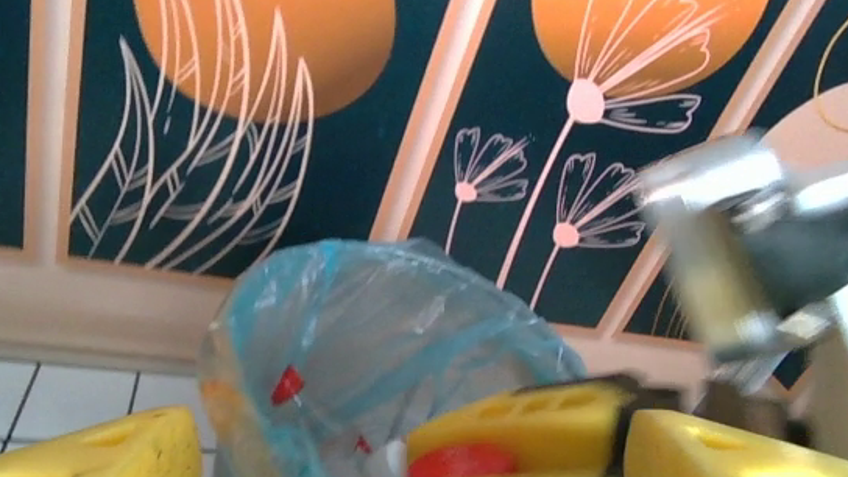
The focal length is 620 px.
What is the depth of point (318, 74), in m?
0.590
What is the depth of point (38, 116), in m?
0.563
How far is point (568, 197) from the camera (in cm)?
72.0
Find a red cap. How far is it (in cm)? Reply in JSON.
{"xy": [460, 460], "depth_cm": 16.4}
